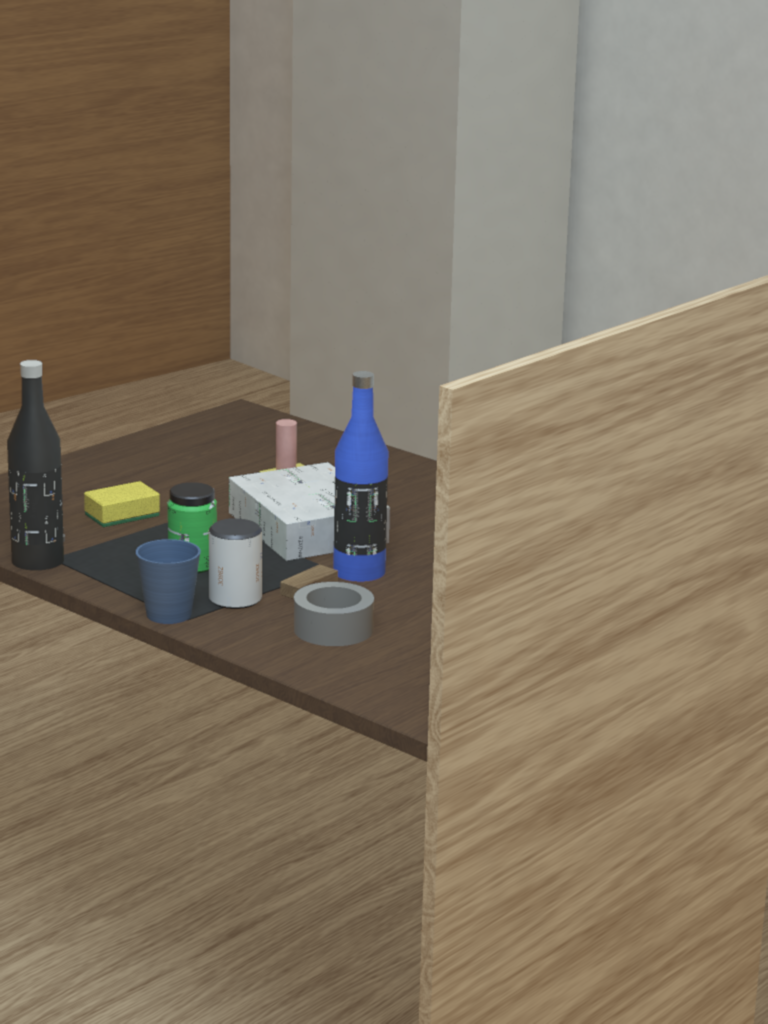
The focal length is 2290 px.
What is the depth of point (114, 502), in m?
3.475
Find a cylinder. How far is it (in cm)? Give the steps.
Position in the image: (286, 444)
Edges: (286, 419), (286, 468)
Apparent size = 468 − 419 = 49 px
Actual size ≈ 7.8 cm
Depth = focal length × actual size ÷ apparent size = 2290 × 7.8 ÷ 49 = 364.5 cm
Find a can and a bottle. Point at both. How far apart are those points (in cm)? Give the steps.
Can: pixel (235, 563), depth ≈ 316.7 cm
Bottle: pixel (35, 479), depth ≈ 325.9 cm
Gap in the image plane ≈ 31.3 cm
Depth gap = 325.9 − 316.7 = 9.2 cm
Total distance = √(gap in the image plane² + depth gap²) = √(31.3² + 9.2²) = 32.6 cm
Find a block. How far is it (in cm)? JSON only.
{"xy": [307, 579], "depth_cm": 325.2}
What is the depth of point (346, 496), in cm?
326.4
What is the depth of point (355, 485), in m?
3.252
